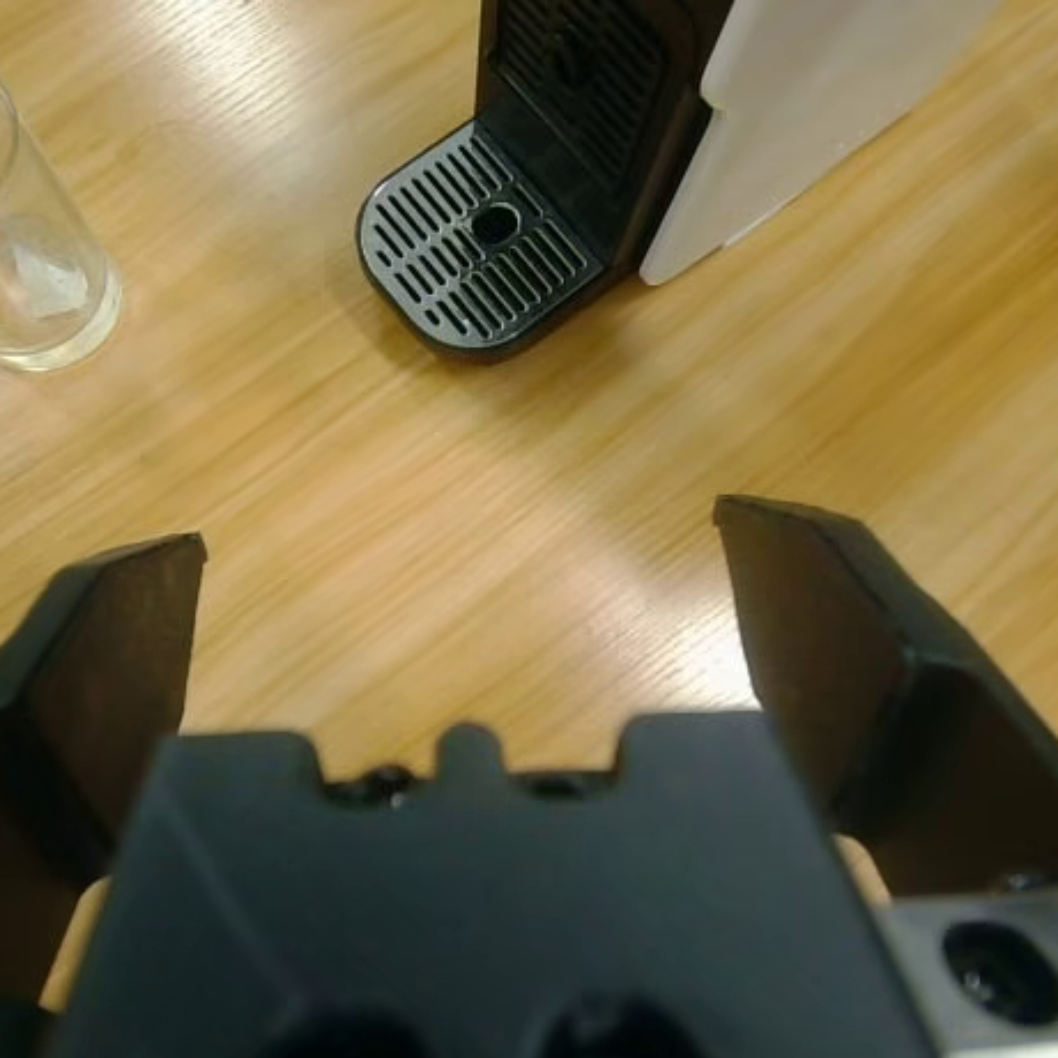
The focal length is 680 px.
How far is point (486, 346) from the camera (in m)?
0.26
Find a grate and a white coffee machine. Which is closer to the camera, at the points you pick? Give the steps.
Grate: pixel (463, 242), depth ≈ 26.6 cm
White coffee machine: pixel (647, 123), depth ≈ 20.1 cm
Depths: 20.1 < 26.6
Closer: white coffee machine
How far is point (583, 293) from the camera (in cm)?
26.7
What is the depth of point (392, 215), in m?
0.27
